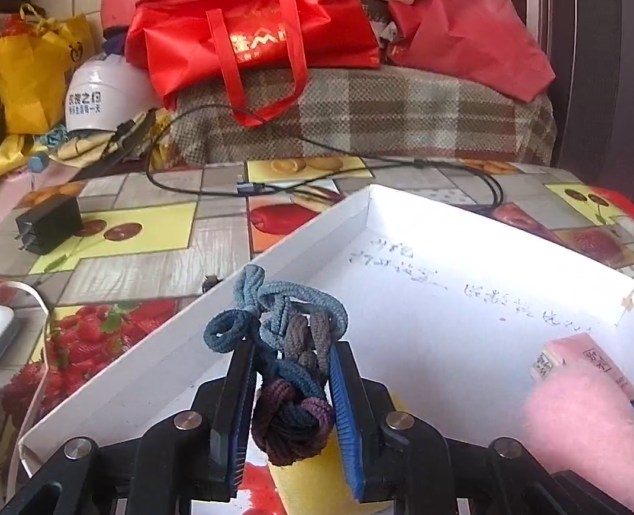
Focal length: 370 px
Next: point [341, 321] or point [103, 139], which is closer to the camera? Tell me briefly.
point [341, 321]
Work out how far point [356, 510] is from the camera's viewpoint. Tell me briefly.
Somewhere near 103 millimeters.
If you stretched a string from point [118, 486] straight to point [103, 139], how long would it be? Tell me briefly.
Just about 658 millimeters.
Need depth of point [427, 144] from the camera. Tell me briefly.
Estimated at 601 millimeters.
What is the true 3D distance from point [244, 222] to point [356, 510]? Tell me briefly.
About 275 millimeters, straight-line.
